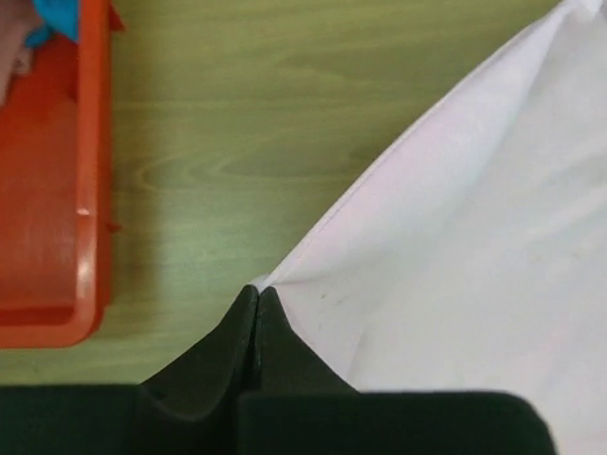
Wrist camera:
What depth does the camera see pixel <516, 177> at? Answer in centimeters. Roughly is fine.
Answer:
approximately 28cm
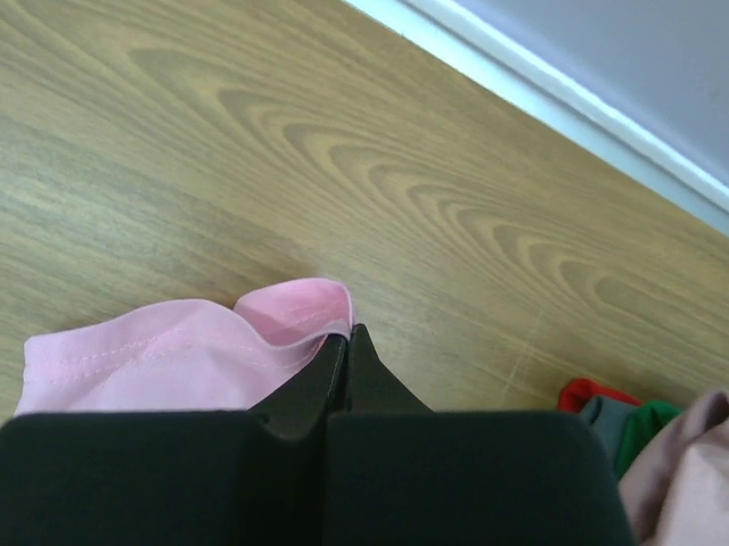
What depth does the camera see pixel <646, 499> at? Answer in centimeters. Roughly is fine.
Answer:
approximately 16cm
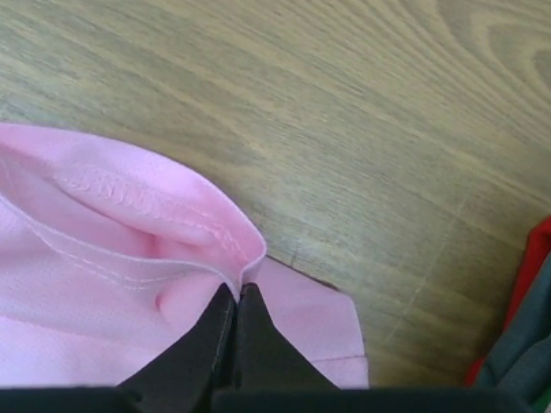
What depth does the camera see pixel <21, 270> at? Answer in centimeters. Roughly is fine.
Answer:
approximately 18cm
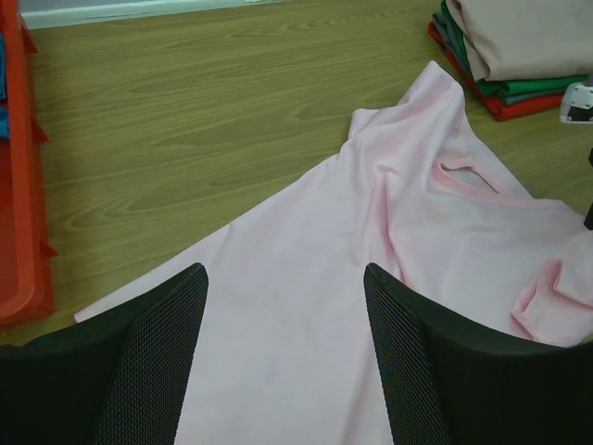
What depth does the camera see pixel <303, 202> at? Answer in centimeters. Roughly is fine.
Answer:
approximately 44cm
